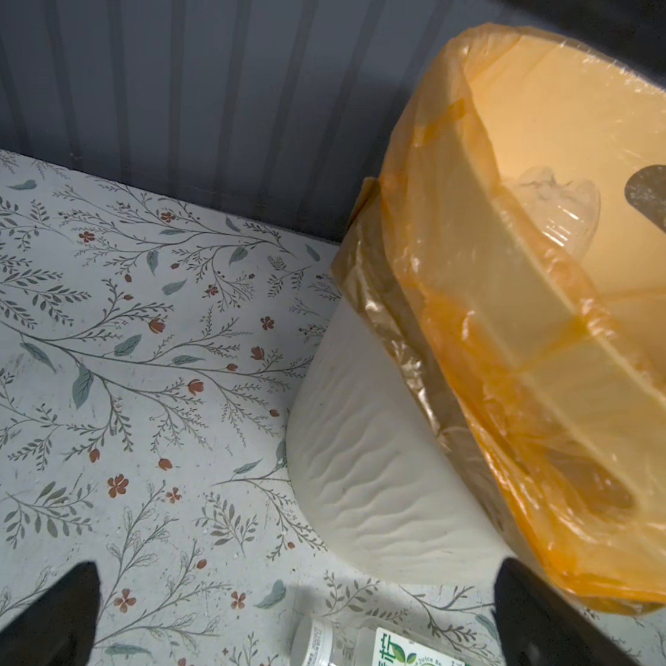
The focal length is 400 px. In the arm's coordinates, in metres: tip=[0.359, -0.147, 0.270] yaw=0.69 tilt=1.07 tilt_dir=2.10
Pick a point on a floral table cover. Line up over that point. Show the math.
Floral table cover: pixel (12, 391)
Going straight down, the gripper lands at: (197, 623)
Gap right in the image ≈ -0.173 m
Gap up in the image ≈ 0.156 m
Image right, in the arm's axes = (cos(yaw), sin(yaw)) = (cos(0.69), sin(0.69)) = (0.771, 0.637)
Image up, in the arm's axes = (-sin(yaw), cos(yaw)) = (-0.637, 0.771)
Move = gap right × image right + gap up × image up = -0.173 × (0.771, 0.637) + 0.156 × (-0.637, 0.771) = (-0.233, 0.010) m
Target = tip + move = (0.359, -0.147) + (-0.233, 0.010) = (0.126, -0.137) m
Length of the move = √((-0.233)² + 0.010²) = 0.233 m
Lined up already (within 0.02 m)? 0.233 ≥ 0.02, so no
